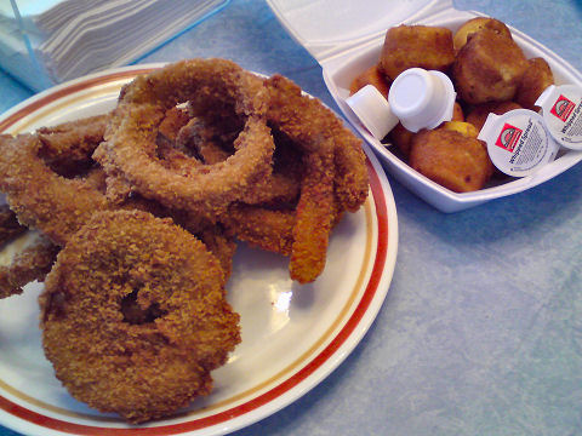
### I need the width of the fried corn nugget near [489, 68].
3.9 centimetres

### How wide does the plastic condiment cup near [518, 142] measure?
4.5 centimetres

### How wide does the breaded onion ring near [137, 315] measure?
10.0 centimetres

